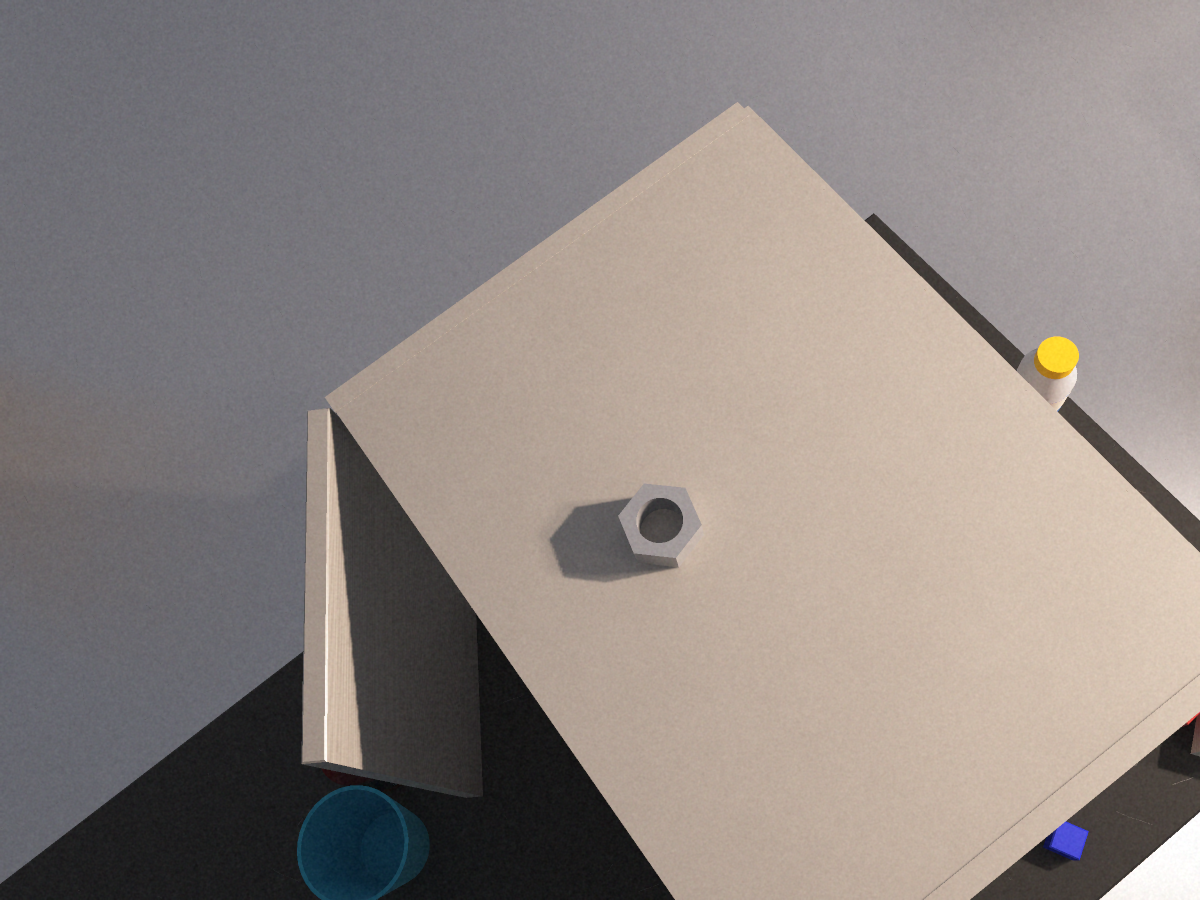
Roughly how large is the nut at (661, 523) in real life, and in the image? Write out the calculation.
Physical span ≈ 4.7 cm
Opposite edges: (644, 484), (679, 566)
Span in the image = √((679 - 644)² + (566 - 484)²) = 89 px
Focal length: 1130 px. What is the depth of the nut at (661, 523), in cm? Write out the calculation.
Distance from the camera = focal length × physical span / span in the image = 1130 × 4.7 / 89 = 59.7 cm
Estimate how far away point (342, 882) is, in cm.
86.0
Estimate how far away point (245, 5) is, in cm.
215.4
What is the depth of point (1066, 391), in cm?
88.3
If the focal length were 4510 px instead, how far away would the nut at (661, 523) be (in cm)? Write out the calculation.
Distance from the camera = focal length × physical span / span in the image = 4510 × 4.7 / 89 = 238.2 cm
